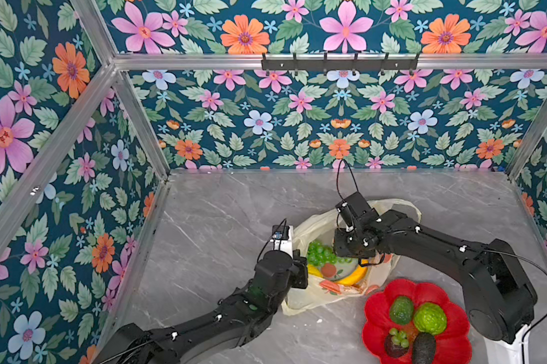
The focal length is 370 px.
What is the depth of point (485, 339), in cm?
56.6
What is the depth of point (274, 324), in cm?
90.9
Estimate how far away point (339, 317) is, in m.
0.917
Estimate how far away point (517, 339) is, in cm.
55.9
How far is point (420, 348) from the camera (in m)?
0.816
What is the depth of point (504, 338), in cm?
52.8
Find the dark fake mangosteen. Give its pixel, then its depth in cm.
(396, 343), 82.0 cm
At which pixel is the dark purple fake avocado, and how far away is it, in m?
(423, 344), 0.828 m
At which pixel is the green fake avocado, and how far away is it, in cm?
(401, 308), 87.5 cm
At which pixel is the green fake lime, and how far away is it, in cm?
(429, 317), 84.7 cm
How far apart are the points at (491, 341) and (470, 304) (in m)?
0.066
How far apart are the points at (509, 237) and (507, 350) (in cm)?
59.4
